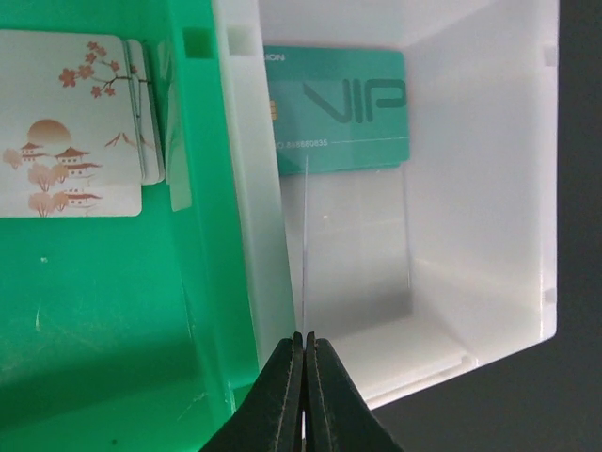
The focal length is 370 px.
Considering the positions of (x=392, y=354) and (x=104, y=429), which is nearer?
(x=104, y=429)

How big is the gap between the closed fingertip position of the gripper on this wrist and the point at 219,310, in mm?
25

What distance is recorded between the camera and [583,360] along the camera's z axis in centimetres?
28.7

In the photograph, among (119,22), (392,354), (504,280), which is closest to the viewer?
(119,22)

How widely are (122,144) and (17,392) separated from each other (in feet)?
0.35

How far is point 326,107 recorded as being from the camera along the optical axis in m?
0.17

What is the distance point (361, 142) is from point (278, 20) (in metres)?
0.06

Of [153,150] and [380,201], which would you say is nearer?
[153,150]

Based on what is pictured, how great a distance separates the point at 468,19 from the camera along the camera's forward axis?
0.15 m

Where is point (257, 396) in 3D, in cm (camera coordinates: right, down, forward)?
(-0.8, 2.8, 6.2)

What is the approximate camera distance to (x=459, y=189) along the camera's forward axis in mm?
170

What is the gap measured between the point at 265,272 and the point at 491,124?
115 millimetres

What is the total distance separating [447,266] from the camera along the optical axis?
0.18m

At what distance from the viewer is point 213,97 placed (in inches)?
3.48

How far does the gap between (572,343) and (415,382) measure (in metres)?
0.19

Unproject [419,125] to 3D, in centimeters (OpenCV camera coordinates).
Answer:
(5.9, -5.2, 18.5)

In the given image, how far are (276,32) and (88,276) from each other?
0.12 meters

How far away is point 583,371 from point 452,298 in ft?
0.65

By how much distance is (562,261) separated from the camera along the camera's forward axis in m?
0.27

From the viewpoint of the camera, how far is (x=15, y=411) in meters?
0.14

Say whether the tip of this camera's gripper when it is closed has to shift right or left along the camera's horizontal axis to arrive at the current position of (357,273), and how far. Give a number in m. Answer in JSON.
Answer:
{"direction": "right", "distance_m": 0.029}

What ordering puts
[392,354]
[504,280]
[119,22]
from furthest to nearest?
[392,354] → [504,280] → [119,22]

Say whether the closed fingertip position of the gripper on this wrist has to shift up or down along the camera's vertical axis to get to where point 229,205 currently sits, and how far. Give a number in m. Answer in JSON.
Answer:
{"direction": "up", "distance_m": 0.039}

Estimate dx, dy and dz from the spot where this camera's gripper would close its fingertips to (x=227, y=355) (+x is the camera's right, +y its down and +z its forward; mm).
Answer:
(-21, 1, 4)

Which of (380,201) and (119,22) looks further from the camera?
(380,201)

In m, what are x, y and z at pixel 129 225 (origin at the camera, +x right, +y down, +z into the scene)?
(-0.070, -0.001, 0.150)

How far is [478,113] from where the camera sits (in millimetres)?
155
